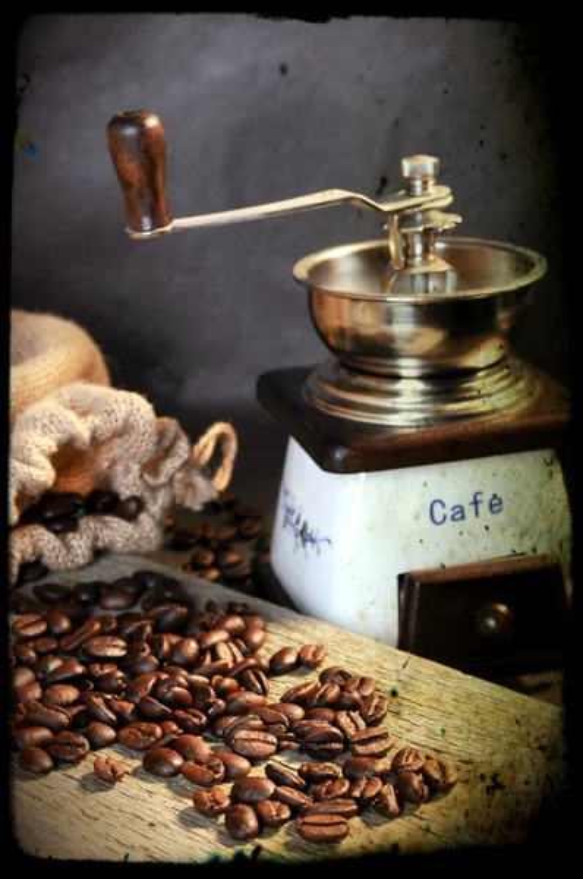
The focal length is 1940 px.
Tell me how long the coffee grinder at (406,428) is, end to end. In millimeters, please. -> About 217 mm
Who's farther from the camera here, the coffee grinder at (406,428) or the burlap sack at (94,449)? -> The burlap sack
